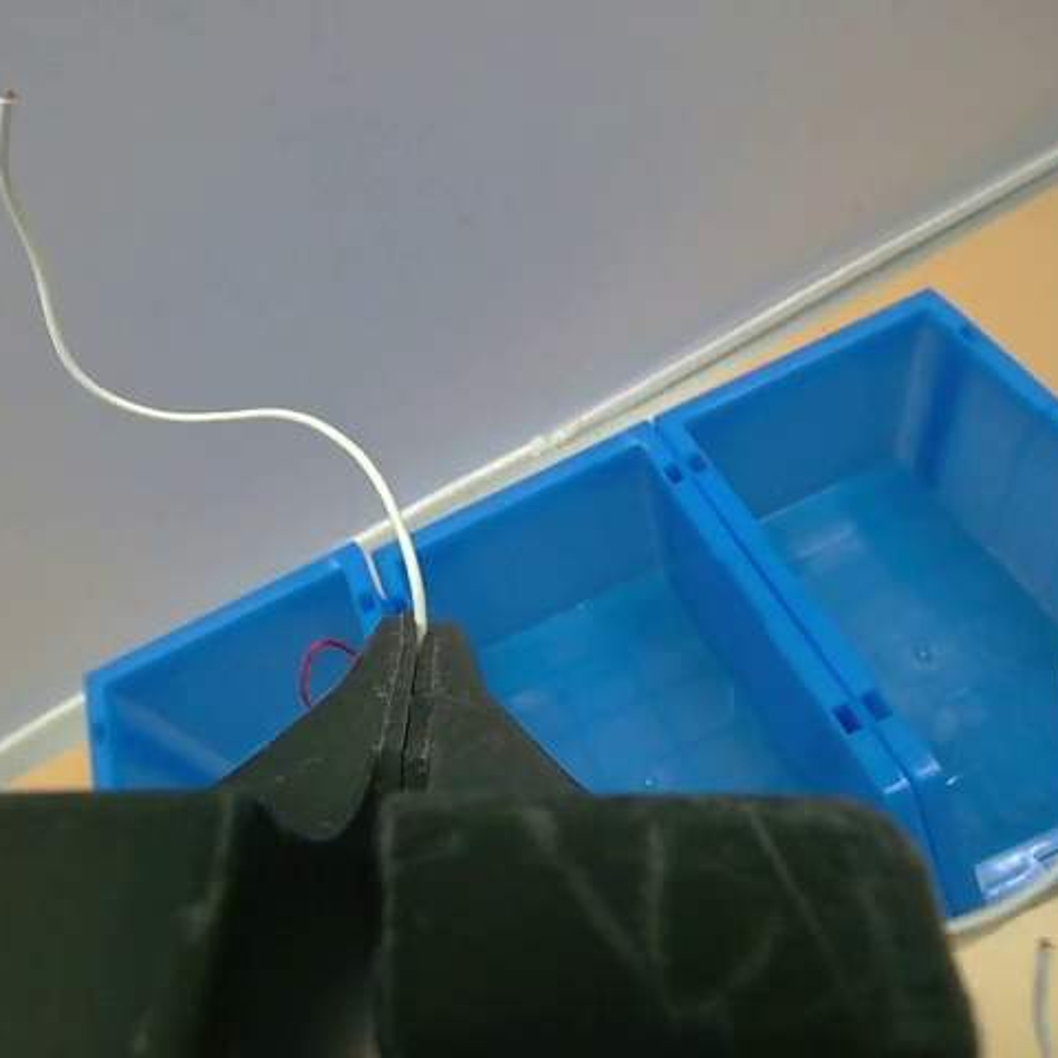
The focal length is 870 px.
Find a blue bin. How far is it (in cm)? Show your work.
Position in the image: (184, 706)
Edge pixels: (93, 757), (379, 614)
Size in the image = √((379 - 93)² + (757 - 614)²) = 320 px
Real size ≈ 14.7 cm
Depth = focal length · real size / size in the image = 870 · 14.7 / 320 = 40.0 cm
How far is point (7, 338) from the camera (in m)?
0.39
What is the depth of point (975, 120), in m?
0.56
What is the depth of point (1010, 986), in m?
0.35
